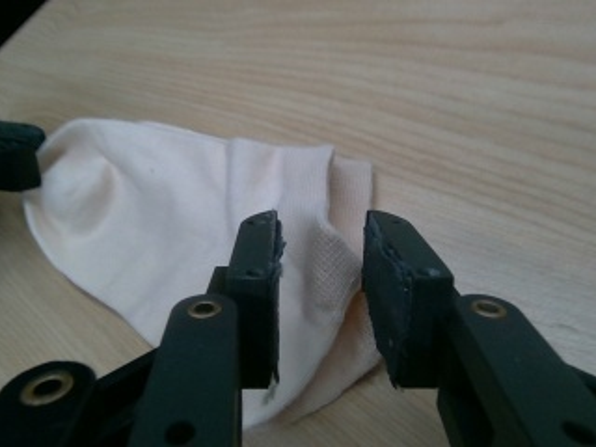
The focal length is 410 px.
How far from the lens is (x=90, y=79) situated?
11.53 inches

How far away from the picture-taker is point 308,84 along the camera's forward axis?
0.634 ft

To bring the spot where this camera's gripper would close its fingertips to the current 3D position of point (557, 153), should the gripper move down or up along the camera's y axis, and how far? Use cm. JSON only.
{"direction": "up", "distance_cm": 2.9}

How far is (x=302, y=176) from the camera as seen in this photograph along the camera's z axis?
0.452 feet

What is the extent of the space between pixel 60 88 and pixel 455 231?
0.310 meters

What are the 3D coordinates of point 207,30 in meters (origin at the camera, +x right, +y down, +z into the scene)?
(-0.058, -0.124, 0.259)

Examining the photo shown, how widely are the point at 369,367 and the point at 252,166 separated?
84 millimetres

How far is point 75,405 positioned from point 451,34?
0.186 m

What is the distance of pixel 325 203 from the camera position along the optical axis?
0.122 metres

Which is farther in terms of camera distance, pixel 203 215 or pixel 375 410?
pixel 203 215

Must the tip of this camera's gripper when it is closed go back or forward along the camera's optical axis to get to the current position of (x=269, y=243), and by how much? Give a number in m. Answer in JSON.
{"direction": "back", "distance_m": 0.028}

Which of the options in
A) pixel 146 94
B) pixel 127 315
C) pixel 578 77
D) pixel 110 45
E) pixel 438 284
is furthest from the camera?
pixel 110 45

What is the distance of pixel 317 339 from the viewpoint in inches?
4.11

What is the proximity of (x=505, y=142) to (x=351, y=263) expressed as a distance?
2.95 inches

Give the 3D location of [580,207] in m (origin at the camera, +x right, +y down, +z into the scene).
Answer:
(0.082, -0.005, 0.119)

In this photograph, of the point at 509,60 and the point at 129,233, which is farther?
the point at 129,233

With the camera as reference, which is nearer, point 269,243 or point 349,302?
point 269,243

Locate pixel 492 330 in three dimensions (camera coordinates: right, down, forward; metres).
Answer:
(0.030, 0.017, 0.063)

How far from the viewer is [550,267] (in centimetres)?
11.4

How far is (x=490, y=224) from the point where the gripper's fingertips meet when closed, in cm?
5.6

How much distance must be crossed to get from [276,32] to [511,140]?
0.476 feet

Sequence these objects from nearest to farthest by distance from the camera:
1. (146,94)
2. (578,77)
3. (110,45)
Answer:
(578,77), (146,94), (110,45)

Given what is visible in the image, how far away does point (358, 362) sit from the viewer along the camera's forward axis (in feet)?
0.365

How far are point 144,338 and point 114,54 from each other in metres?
0.237

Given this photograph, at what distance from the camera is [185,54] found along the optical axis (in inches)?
10.02

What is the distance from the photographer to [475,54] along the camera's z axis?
163 mm

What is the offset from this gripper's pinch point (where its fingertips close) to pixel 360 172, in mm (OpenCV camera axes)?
(17, -26, 41)
